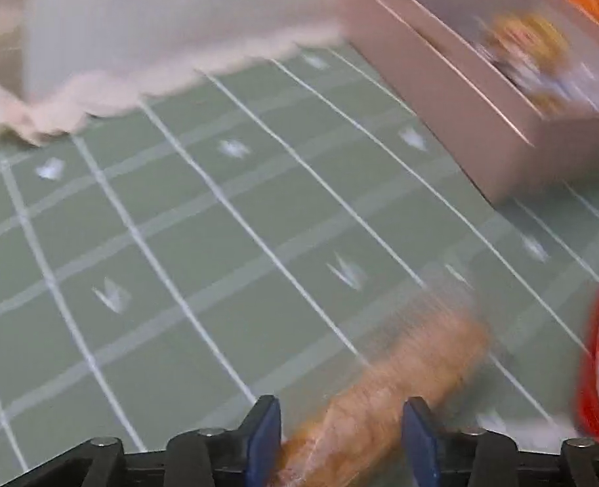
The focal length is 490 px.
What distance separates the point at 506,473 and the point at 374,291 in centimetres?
15.2

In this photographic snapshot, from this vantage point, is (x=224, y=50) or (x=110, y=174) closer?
(x=110, y=174)

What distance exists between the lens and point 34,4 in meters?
0.26

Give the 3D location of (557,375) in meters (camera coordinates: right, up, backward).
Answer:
(0.123, -0.061, -0.205)

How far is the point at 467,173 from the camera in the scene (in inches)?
11.09

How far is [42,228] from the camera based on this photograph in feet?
0.76

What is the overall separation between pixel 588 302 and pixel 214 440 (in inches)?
8.84

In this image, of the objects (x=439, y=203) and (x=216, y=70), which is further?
(x=216, y=70)

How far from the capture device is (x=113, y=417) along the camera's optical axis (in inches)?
7.00

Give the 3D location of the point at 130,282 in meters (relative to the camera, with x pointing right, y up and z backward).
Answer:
(-0.078, -0.017, -0.217)

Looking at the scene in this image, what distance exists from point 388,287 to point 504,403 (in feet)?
0.25

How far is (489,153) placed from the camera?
0.852 ft

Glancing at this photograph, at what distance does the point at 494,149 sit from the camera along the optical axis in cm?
25.4

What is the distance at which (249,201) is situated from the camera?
0.25m

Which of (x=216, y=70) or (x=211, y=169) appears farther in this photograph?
(x=216, y=70)

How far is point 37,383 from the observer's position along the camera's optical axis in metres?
0.18

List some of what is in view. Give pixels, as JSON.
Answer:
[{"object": "long brown biscuit pack", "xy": [383, 411]}]

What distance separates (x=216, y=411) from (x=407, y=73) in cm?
24.3
